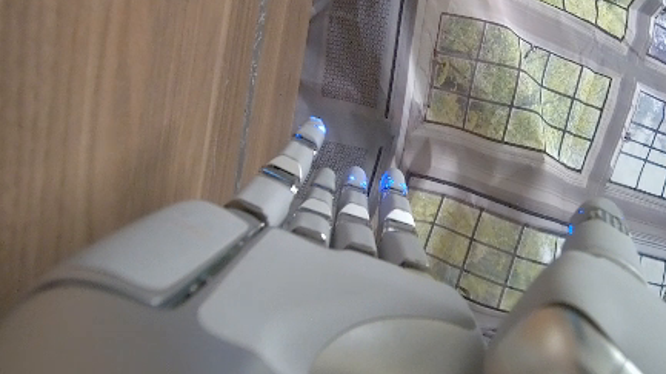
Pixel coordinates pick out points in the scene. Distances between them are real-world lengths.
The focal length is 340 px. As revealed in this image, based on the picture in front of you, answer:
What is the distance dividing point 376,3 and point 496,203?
369 millimetres

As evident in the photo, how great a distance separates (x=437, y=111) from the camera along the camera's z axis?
574 millimetres

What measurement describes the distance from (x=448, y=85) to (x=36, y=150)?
52.6 centimetres

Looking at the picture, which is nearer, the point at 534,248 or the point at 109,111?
the point at 109,111

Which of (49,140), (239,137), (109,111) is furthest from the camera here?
(239,137)

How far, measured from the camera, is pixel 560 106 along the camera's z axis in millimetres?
537

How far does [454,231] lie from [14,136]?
0.565 metres

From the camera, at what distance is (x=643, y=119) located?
21.60 inches

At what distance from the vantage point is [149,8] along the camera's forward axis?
7.15 inches

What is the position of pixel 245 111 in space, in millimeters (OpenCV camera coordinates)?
(-81, -69, 352)

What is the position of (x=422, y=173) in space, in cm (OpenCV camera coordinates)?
(16.3, -2.3, 59.2)

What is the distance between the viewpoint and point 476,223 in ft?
1.860

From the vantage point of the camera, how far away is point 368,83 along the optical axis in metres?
0.583

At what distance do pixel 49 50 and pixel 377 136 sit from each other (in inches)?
19.93

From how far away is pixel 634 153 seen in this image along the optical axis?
1.841ft

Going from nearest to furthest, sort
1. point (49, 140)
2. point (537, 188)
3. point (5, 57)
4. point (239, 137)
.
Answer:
point (5, 57)
point (49, 140)
point (239, 137)
point (537, 188)

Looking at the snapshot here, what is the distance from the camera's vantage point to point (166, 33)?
0.652 feet

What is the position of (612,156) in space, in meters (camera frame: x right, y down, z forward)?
(0.531, -0.053, 0.562)

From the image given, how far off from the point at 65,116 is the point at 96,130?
0.056ft

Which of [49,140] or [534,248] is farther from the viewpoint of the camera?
[534,248]

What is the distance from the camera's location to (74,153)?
15.6cm

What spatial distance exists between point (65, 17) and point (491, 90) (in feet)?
1.703

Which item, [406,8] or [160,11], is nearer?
[160,11]
